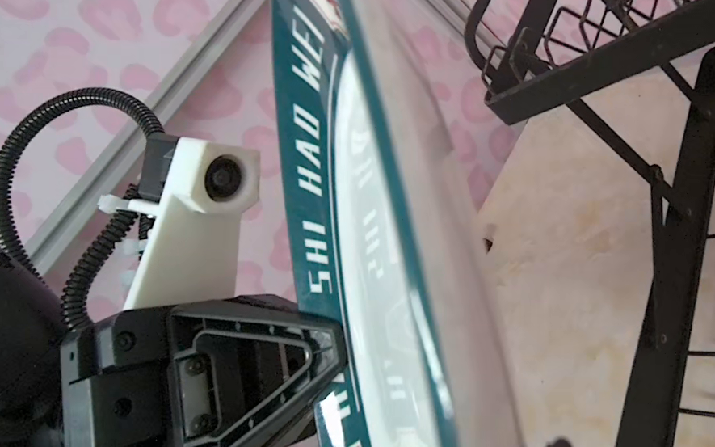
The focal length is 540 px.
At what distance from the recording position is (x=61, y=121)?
2.288 feet

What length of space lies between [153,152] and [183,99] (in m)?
0.421

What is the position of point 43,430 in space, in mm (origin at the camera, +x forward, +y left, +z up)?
(309, 134, -86)

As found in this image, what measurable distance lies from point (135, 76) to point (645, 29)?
0.641m

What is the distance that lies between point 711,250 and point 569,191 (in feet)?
0.814

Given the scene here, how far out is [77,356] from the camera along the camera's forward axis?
0.834 ft

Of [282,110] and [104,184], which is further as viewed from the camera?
[104,184]

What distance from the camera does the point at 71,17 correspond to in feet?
2.267

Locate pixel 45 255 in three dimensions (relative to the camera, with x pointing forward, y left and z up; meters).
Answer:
(0.672, 0.298, -0.024)

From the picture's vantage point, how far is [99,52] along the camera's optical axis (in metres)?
0.702

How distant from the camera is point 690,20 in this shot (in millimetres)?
167

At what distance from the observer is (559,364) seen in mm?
482

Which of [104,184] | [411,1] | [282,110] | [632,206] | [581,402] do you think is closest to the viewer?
[282,110]

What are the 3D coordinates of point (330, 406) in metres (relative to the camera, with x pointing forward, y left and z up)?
(0.236, 0.007, -0.068)

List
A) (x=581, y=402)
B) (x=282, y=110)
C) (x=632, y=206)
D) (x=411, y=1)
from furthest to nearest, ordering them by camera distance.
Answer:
(x=411, y=1) → (x=632, y=206) → (x=581, y=402) → (x=282, y=110)

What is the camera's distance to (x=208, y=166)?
281 mm

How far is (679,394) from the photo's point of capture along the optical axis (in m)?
0.325

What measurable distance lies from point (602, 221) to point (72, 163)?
0.579 metres

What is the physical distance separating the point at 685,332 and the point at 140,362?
0.319 meters

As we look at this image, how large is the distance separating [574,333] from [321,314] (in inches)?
13.09

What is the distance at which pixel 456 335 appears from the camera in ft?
0.220

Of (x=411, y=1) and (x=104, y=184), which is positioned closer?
(x=104, y=184)
